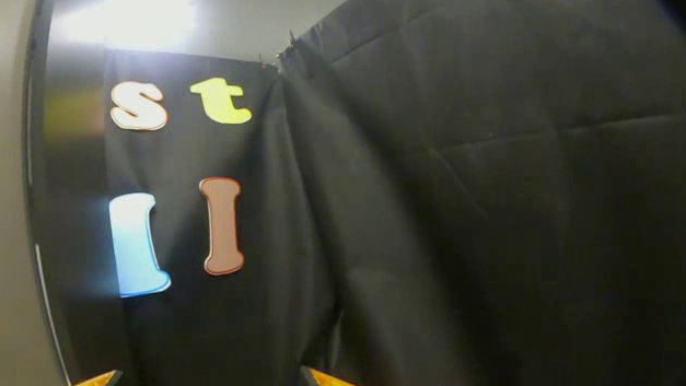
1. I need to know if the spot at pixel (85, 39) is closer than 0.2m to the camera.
No
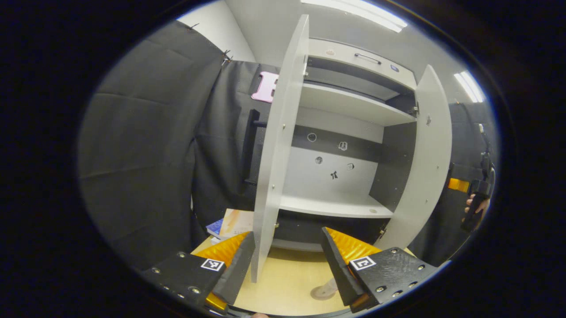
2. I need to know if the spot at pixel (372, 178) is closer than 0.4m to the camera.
No
